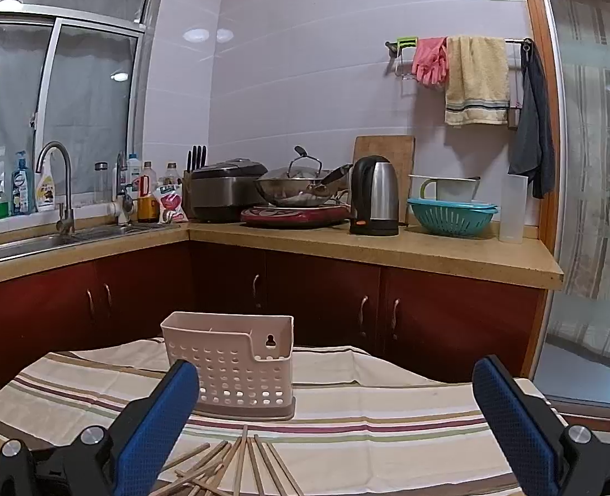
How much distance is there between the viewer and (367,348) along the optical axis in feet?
2.681

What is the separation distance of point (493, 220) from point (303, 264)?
675 millimetres

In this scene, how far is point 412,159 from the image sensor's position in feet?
3.966

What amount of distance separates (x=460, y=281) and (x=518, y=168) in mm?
559

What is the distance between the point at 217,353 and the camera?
426 millimetres

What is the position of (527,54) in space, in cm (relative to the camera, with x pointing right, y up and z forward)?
(75.5, 70.2, 85.3)

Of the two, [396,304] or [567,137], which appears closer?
[396,304]

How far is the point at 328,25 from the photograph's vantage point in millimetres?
1338

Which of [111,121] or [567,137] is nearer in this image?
[567,137]

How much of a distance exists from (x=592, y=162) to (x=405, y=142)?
32.33 inches

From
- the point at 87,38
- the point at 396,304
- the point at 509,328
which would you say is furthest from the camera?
the point at 87,38

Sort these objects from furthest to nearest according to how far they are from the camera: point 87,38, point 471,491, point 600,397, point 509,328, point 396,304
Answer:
point 87,38 > point 600,397 > point 396,304 > point 509,328 > point 471,491

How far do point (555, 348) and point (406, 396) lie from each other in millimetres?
1183

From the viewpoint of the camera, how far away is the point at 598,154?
967 millimetres

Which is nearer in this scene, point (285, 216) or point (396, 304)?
point (396, 304)

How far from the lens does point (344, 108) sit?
53.86 inches

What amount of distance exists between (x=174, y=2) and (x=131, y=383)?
1.931 m

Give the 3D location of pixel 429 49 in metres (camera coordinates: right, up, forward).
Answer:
(0.435, 0.735, 1.022)

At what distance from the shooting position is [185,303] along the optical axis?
115.9 cm

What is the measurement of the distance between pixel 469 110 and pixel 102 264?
126.0 cm

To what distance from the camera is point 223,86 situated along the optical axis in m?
1.750

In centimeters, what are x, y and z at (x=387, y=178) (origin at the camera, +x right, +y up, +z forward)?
(23.1, 19.9, 92.9)

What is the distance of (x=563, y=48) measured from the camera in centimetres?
96.0
